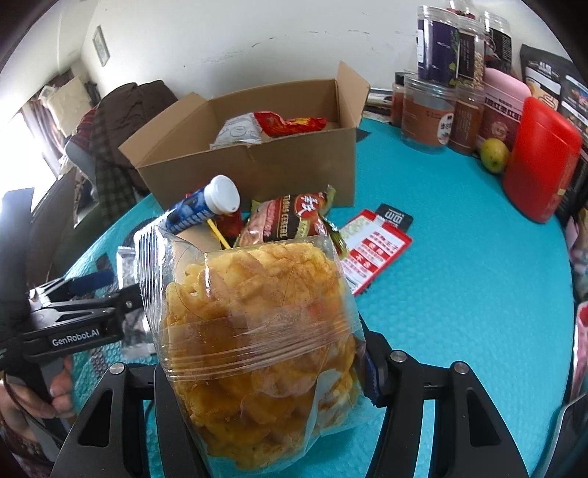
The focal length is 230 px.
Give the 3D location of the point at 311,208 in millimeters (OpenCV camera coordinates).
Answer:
(15, -30, 157)

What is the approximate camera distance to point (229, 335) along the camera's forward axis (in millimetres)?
66

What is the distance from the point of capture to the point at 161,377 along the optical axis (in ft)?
0.200

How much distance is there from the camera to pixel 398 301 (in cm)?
15.8

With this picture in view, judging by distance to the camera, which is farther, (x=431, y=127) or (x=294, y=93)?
(x=294, y=93)

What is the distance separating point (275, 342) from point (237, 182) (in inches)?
6.73

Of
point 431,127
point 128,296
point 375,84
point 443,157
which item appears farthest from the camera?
point 375,84

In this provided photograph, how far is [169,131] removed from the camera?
24.9 cm

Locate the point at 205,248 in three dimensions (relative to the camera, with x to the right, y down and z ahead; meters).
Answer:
(-0.067, -0.002, 0.172)

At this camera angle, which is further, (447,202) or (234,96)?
(234,96)

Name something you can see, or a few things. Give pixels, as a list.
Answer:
- blown-out window [22,147]

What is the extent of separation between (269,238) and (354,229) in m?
0.081

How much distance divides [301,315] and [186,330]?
1.51 inches

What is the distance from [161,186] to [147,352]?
173mm

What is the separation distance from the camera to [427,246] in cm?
18.2

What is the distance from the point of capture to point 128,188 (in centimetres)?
60.4

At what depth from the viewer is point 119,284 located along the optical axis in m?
0.164

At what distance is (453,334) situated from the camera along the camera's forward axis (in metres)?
0.131
